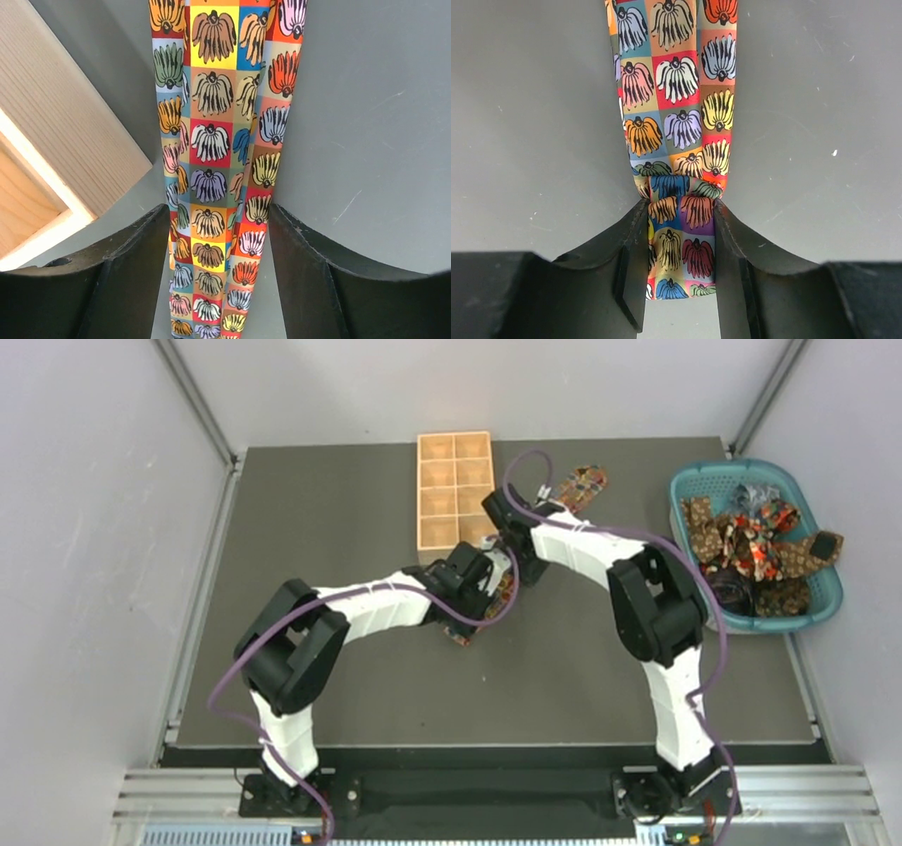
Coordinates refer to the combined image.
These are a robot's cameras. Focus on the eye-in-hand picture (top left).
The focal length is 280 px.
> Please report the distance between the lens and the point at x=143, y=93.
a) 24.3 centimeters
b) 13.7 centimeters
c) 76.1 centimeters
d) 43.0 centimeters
b
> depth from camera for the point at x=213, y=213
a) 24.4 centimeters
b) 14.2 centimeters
b
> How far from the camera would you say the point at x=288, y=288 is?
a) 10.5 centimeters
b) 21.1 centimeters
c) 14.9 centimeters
a
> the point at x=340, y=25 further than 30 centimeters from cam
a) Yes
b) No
b
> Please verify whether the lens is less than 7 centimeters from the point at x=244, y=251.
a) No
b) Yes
a
